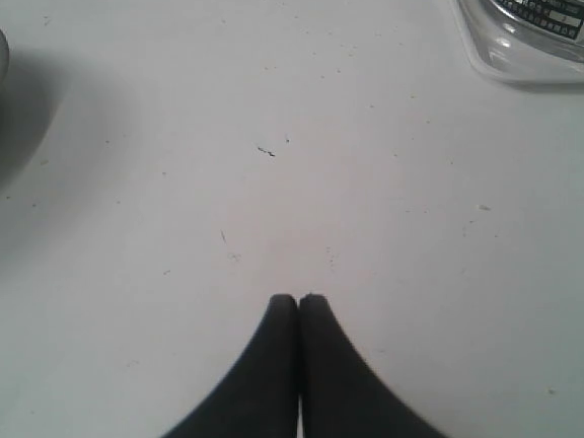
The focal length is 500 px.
Q: the depth at the tray near (516, 67), in centimeters?
A: 35.9 centimeters
Q: For the spot at (75, 272) and the spot at (300, 123), which is farther from the camera?
A: the spot at (300, 123)
Q: Measured from the camera, is the spot at (163, 4) farther than the spot at (481, 430)? (yes/no)
A: yes
Q: Estimate the camera's range to the spot at (102, 431). Use centimeters.
A: 21.2 centimeters
Q: What's the range from the camera to the spot at (268, 169), in centimeters?
A: 30.6 centimeters
Q: How far is the spot at (163, 4) away from the tray near (516, 67), in centimeters?
A: 30.0 centimeters
Q: Say how far the spot at (481, 430) is from the spot at (75, 272). Use centimeters.
A: 20.5 centimeters
